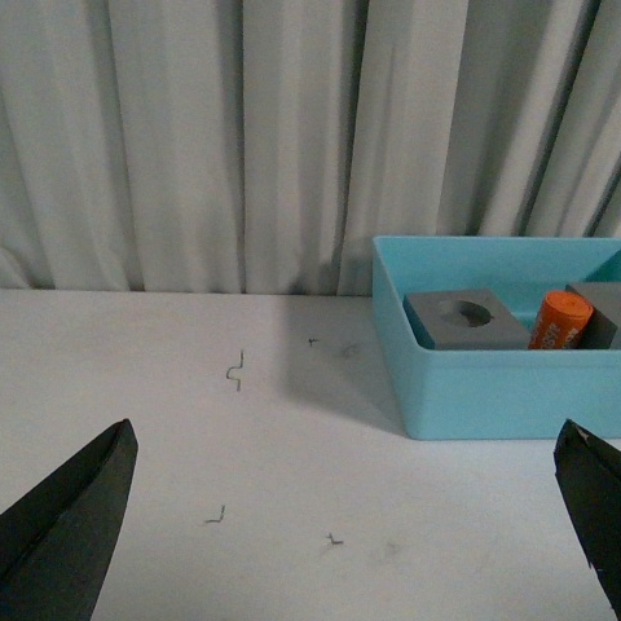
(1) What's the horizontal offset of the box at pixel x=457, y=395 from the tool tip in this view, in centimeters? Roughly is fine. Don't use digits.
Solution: Right: thirteen centimetres.
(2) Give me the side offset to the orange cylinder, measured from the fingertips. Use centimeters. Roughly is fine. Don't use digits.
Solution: Right: twenty-five centimetres.
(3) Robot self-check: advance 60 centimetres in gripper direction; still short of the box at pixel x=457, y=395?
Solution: No.
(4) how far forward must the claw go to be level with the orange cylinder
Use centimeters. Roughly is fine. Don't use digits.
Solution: Thirty-three centimetres.
